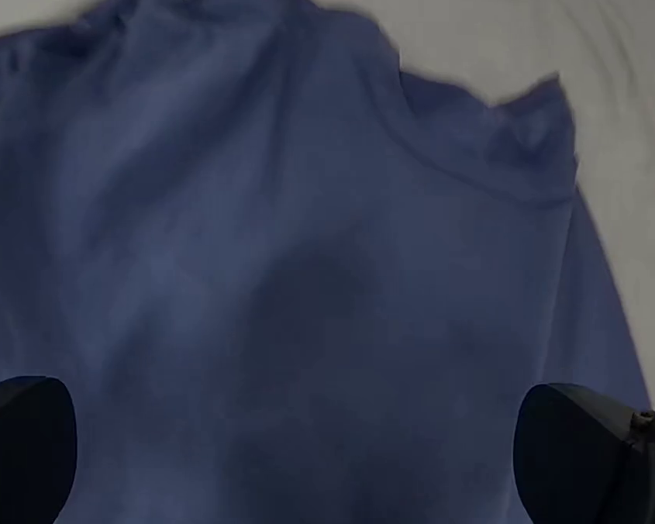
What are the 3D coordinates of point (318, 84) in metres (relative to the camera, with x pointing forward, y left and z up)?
(0.242, 0.004, 0.103)

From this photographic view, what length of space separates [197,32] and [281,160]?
0.108 metres

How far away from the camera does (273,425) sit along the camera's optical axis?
164 millimetres

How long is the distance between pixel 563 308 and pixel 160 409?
0.189m

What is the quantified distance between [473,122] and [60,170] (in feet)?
0.746

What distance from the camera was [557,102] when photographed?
0.255m

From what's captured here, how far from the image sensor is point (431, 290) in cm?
19.9

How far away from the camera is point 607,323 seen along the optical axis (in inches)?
8.00

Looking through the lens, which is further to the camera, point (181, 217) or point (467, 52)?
point (467, 52)

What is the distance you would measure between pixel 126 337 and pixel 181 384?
3.0 cm

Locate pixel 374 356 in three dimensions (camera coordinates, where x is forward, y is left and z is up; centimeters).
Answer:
(18.2, -1.9, -4.0)

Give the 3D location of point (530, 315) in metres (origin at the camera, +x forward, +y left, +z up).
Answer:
(0.199, -0.096, -0.028)

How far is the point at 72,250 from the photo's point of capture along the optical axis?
0.180m

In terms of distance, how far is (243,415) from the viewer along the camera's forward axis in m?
0.163

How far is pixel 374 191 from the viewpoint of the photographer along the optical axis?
8.59 inches

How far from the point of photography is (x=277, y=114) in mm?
227

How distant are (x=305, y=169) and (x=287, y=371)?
10.0 cm

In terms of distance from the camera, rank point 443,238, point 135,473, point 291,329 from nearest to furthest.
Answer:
point 135,473
point 291,329
point 443,238

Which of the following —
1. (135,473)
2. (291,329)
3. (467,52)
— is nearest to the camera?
(135,473)

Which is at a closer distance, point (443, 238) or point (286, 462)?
point (286, 462)

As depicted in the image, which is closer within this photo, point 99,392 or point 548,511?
point 548,511

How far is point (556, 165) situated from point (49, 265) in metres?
0.276

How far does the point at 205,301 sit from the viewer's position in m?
0.180
